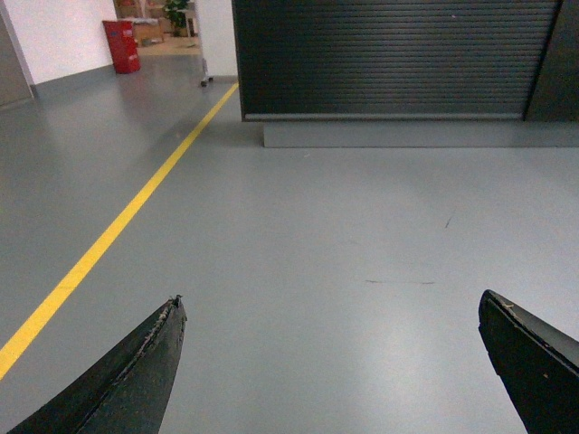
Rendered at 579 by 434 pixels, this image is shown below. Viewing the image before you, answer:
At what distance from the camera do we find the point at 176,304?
97 millimetres

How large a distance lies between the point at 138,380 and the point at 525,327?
85 mm

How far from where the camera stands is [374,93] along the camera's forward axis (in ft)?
5.519

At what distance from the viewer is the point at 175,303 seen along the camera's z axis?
0.316 ft

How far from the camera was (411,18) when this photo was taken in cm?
152.1

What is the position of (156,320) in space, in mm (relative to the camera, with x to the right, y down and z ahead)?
(-34, 23, 87)

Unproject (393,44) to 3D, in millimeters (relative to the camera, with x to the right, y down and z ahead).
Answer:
(423, -796, 1575)

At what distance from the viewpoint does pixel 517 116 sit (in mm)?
1699

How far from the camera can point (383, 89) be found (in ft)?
5.492

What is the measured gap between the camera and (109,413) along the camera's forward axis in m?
0.068

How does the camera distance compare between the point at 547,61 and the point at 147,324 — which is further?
the point at 547,61

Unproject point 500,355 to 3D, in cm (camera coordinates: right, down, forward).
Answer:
(5.0, 3.2, 8.9)

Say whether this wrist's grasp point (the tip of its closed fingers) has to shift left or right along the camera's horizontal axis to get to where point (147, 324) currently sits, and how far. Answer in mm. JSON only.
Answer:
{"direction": "left", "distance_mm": 44}

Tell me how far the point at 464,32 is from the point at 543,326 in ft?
5.951

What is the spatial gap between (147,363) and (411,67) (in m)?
1.796

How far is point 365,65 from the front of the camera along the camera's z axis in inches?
63.92

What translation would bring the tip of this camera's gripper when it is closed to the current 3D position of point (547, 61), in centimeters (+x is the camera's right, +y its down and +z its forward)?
(108.3, -74.6, 146.7)

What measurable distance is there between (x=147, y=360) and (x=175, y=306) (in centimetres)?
1.8

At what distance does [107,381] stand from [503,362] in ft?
0.292

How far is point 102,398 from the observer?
0.066 meters
